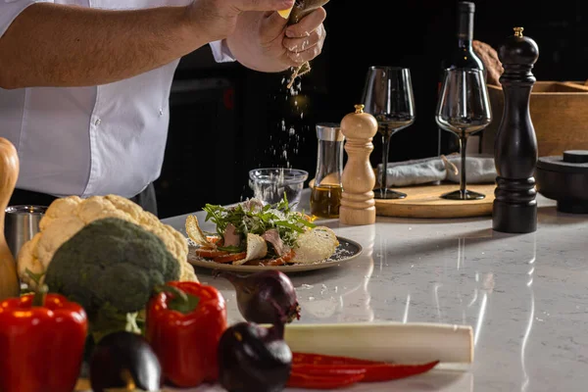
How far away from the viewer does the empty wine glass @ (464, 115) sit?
2.2 m
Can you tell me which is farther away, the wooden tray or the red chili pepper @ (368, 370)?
the wooden tray
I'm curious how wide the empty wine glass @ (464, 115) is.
0.1 m
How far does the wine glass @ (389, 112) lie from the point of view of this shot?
2.2 m
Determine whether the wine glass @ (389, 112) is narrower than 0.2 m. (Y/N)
Y
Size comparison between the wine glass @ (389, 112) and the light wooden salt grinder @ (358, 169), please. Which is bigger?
the wine glass
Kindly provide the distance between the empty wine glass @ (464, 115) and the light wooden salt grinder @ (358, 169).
0.2 m
